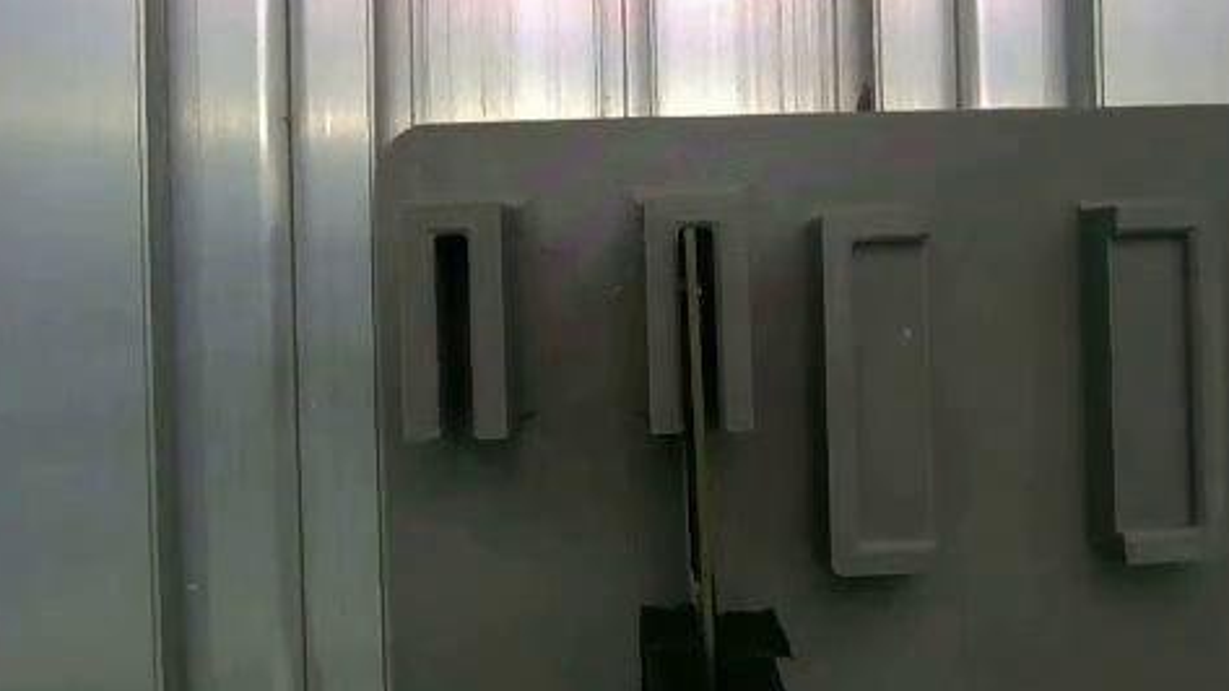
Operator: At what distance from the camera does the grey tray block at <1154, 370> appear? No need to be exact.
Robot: Roughly 17 cm from the viewpoint.
